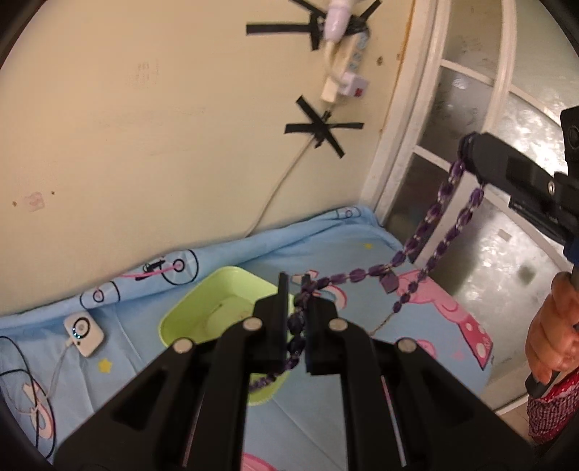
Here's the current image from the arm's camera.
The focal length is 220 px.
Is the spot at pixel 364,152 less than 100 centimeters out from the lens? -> yes
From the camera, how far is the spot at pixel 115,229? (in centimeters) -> Close to 25.5 centimeters.
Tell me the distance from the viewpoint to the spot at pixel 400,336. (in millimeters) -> I'd say 346 millimeters.
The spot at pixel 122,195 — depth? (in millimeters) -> About 240 millimeters.
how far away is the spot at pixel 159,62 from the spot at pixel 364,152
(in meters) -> Estimated: 0.520 meters.
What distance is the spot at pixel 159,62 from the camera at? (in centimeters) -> Around 17.2 centimeters.
